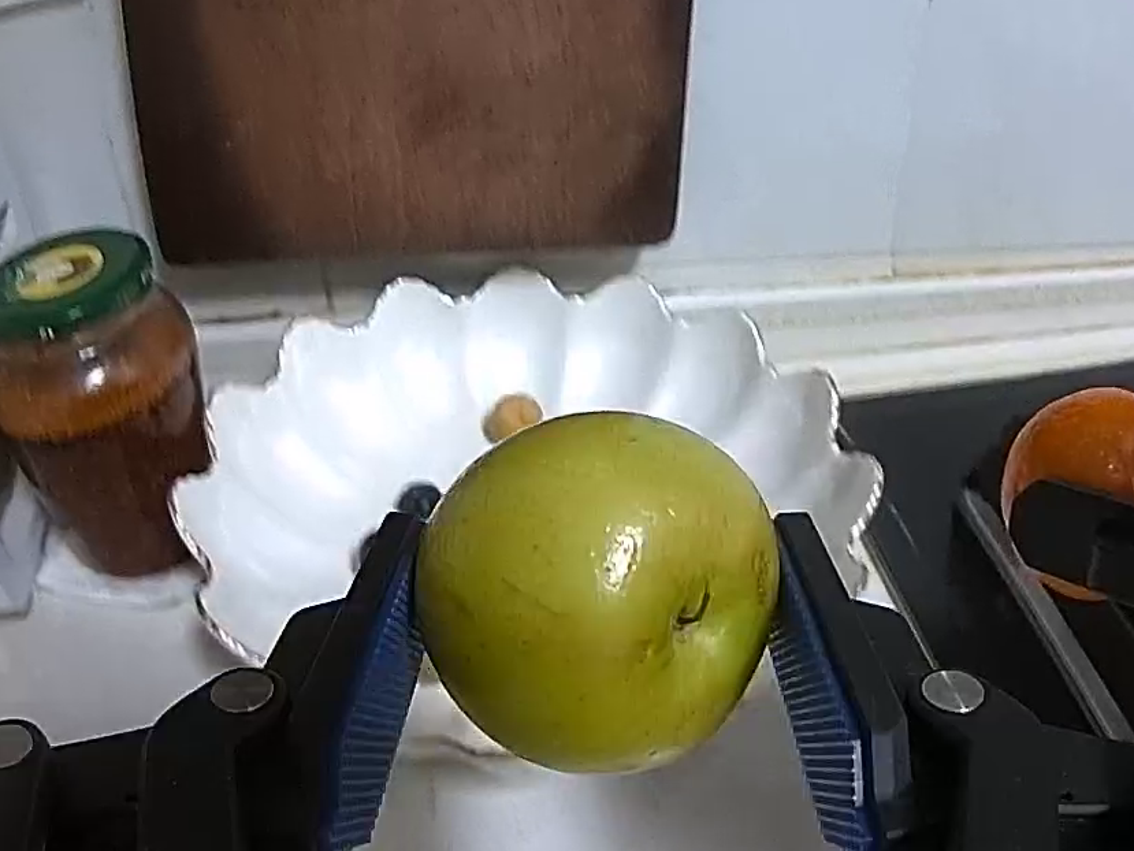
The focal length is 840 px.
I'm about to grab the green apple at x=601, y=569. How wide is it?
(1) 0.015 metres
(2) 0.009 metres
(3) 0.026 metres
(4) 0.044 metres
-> (4) 0.044 metres
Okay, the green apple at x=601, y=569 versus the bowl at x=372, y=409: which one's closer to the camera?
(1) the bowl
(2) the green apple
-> (2) the green apple
